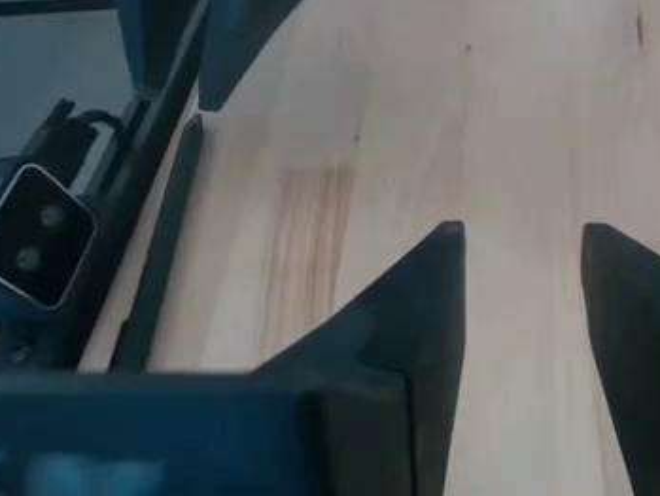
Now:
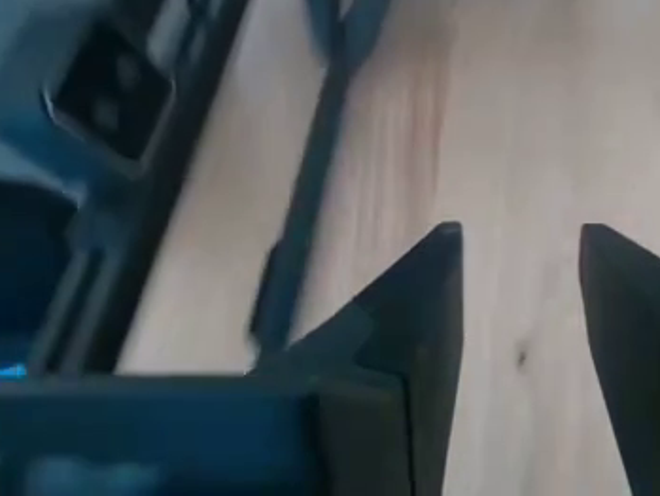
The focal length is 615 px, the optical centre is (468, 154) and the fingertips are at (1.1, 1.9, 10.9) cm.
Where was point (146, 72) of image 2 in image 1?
[70, 214]
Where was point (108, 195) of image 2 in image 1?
[25, 331]
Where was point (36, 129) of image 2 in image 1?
out of view
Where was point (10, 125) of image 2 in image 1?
out of view
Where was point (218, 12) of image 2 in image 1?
[143, 143]
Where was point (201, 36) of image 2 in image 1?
[126, 167]
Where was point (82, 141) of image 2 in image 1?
[3, 285]
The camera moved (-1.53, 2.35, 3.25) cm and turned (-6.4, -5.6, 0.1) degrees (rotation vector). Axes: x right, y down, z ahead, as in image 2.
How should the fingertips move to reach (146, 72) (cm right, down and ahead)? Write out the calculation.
Match in image 1: (70, 214)
Lens distortion: small
Without the rotation = (70, 214) rotated by (6.4, 5.6, -0.1) degrees = (152, 144)
Disparity in y = 144 - 72 = 72 px
Pixels from centre = 144 - 154 = -10 px
Depth = (focal length * move down - pixels from centre * move ahead) / disparity = (615 * 2.35 - (-10) * 3.25) / 72 = (1445.25 - (-32.5)) / 72 = 1477.75 / 72 = 20.5 cm
Right of the camera = (x - centre x) * depth / focal length = (146 - 468) * 20.5 / 615 = -10.7 cm
Down from the camera = (y - centre y) * depth / focal length = (72 - 154) * 20.5 / 615 = -2.7 cm
Offset = (right, down, depth) - fingertips = (-10.7, -2.7, 20.5) - (1.1, 1.9, 10.9) = (-11.8, -4.6, 9.6) cm
If I closed now, would that point be between the fingertips? no
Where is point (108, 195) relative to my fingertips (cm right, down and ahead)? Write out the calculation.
Match in image 1: (25, 331)
Lens distortion: small
Without the rotation = (25, 331) rotated by (6.4, 5.6, -0.1) degrees = (120, 251)
Disparity in y = 251 - 195 = 56 px
Pixels from centre = 251 - 154 = 97 px
Depth = (focal length * move down - pixels from centre * move ahead) / disparity = (615 * 2.35 - 97 * 3.25) / 56 = (1445.25 - 315.25) / 56 = 1130 / 56 = 20.2 cm
Right of the camera = (x - centre x) * depth / focal length = (108 - 468) * 20.2 / 615 = -11.8 cm
Down from the camera = (y - centre y) * depth / focal length = (195 - 154) * 20.2 / 615 = 1.3 cm
Offset = (right, down, depth) - fingertips = (-11.8, 1.3, 20.2) - (1.1, 1.9, 10.9) = (-12.9, -0.6, 9.3) cm
If I closed now, would that point be between the fingertips? no
